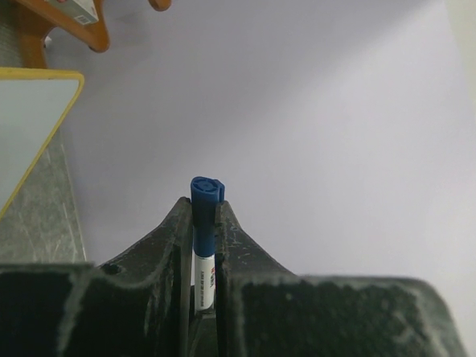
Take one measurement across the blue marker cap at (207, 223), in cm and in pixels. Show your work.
Real size ≈ 3.2 cm
Edge pixels: (207, 178), (207, 256)
Size in pixels = 256 − 178 = 78 px
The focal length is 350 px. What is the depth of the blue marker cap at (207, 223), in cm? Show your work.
Depth = focal length × real size ÷ size in pixels = 350 × 3.2 ÷ 78 = 14.4 cm
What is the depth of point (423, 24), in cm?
73.2
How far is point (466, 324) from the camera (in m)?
0.69
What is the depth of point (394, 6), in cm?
74.0
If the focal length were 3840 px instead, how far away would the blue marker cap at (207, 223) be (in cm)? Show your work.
Depth = focal length × real size ÷ size in pixels = 3840 × 3.2 ÷ 78 = 157.5 cm
